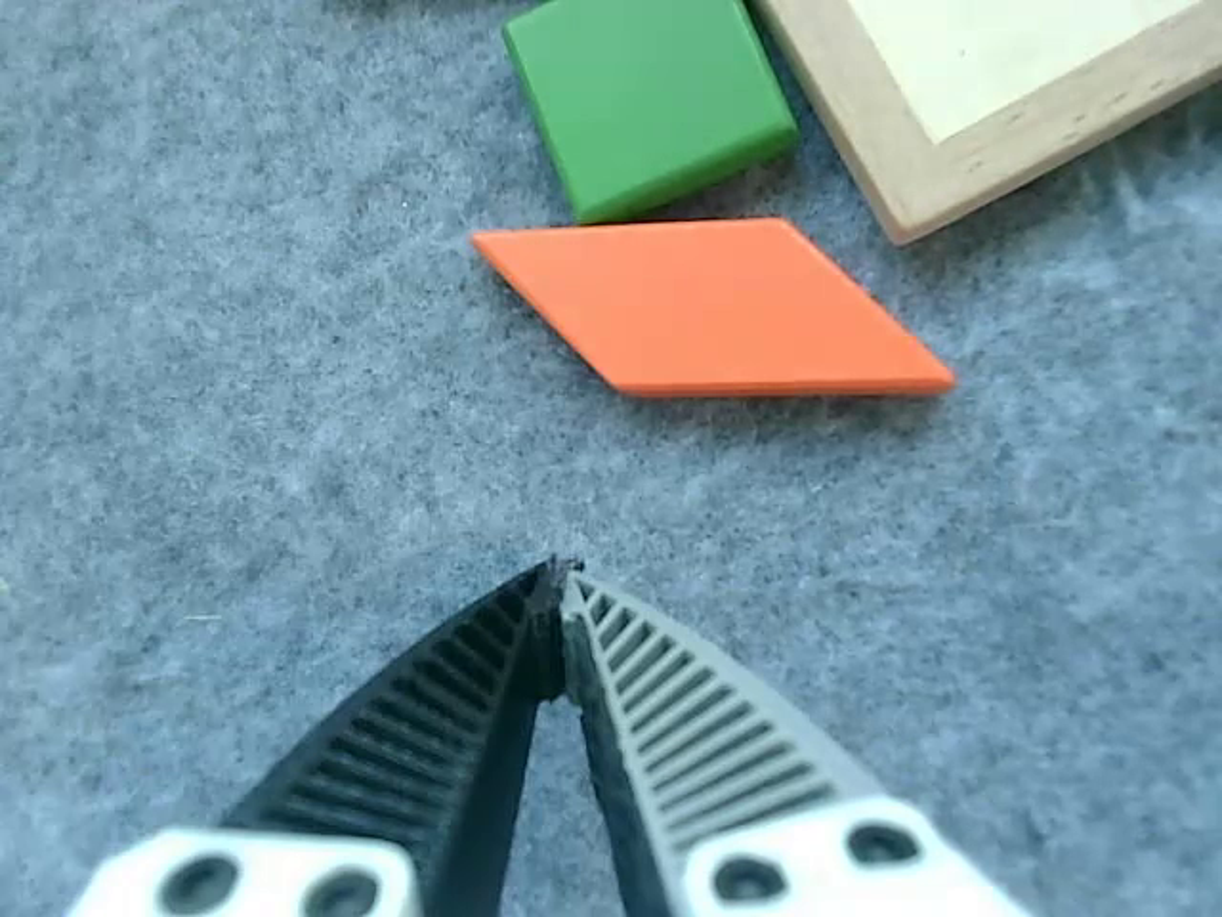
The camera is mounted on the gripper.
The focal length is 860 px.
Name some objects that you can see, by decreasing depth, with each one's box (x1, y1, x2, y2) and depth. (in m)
green square block: [504, 0, 798, 224], 0.128 m
wooden tray: [756, 0, 1222, 243], 0.125 m
orange parallelogram block: [474, 220, 955, 395], 0.125 m

